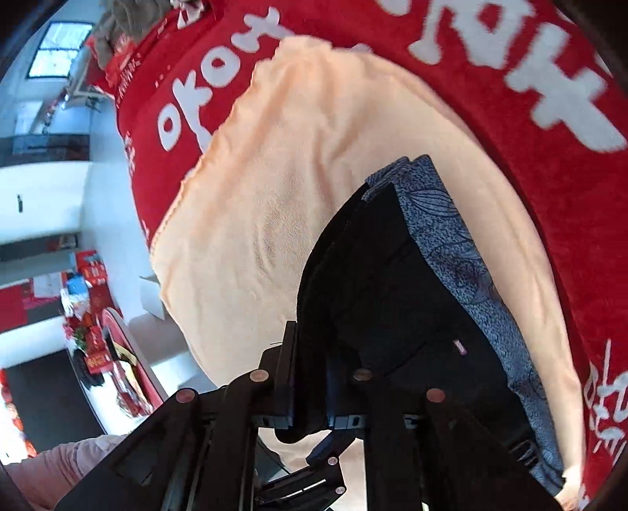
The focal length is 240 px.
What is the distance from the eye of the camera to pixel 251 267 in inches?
11.18

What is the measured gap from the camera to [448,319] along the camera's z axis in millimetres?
177

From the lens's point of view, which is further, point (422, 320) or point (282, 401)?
point (422, 320)

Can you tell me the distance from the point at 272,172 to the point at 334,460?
279 millimetres

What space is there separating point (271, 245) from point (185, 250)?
160 mm

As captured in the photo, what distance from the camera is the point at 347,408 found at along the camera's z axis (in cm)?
7.0

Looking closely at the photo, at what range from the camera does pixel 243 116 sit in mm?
252

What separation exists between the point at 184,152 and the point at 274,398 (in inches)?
14.96

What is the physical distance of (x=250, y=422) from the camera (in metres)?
0.062

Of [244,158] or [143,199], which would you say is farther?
[143,199]

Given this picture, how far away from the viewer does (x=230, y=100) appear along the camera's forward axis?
0.853 ft

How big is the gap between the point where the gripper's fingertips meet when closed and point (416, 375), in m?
0.138

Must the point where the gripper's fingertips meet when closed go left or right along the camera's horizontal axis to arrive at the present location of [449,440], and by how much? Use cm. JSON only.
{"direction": "right", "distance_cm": 4.1}

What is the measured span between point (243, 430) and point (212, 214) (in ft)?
0.940

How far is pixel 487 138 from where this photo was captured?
0.139m

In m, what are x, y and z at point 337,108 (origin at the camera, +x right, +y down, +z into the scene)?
(0.030, -0.164, 0.210)

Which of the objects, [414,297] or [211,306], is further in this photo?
[211,306]

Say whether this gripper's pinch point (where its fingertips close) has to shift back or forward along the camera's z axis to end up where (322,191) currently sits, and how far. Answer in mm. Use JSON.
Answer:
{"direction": "forward", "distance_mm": 104}

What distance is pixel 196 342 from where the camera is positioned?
0.376 metres

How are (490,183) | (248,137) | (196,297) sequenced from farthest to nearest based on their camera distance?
(196,297), (248,137), (490,183)

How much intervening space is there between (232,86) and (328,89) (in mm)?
151

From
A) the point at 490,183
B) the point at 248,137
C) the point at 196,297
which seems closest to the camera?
the point at 490,183

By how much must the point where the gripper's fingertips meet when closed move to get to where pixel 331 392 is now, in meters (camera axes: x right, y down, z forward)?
(0.007, 0.008, -0.052)

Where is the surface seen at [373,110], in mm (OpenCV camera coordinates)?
(64, -154, 195)

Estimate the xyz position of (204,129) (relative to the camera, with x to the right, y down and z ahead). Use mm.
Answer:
(-151, -199, 287)

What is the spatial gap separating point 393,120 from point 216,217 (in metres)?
0.238

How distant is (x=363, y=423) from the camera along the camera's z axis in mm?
65
